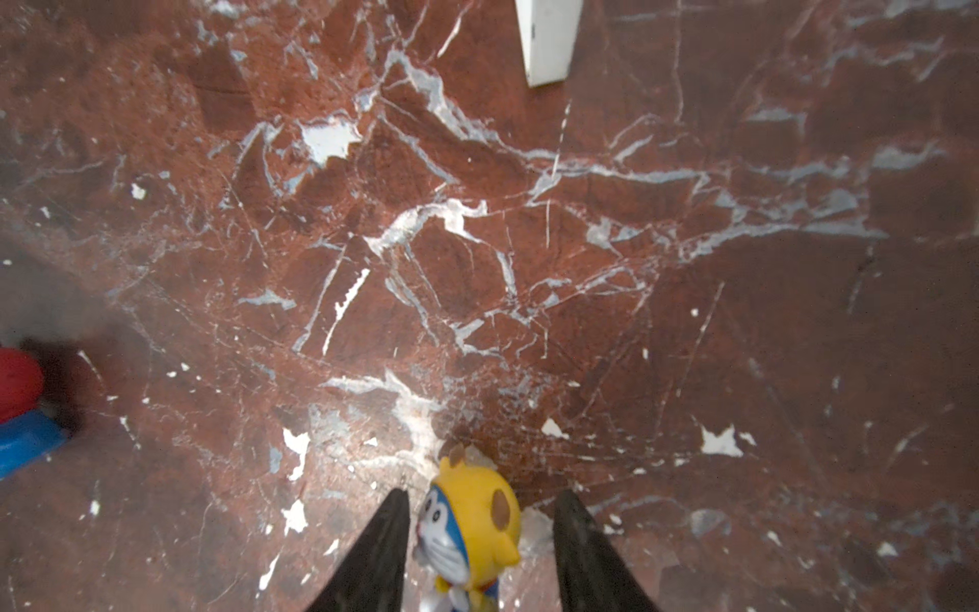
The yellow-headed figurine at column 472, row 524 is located 1.1 cm from the end effector's fingertips.
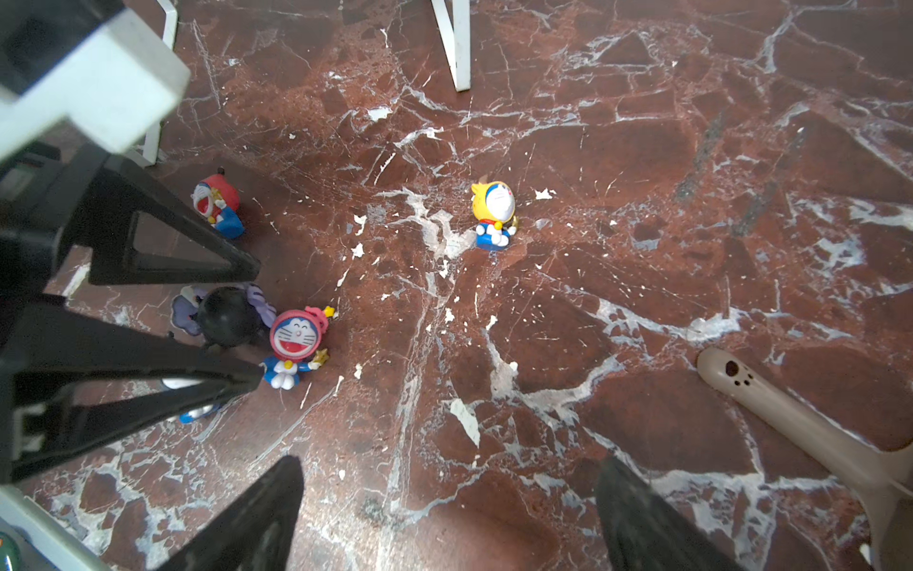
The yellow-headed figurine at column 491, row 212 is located 15.5 cm from the end effector's fingertips.
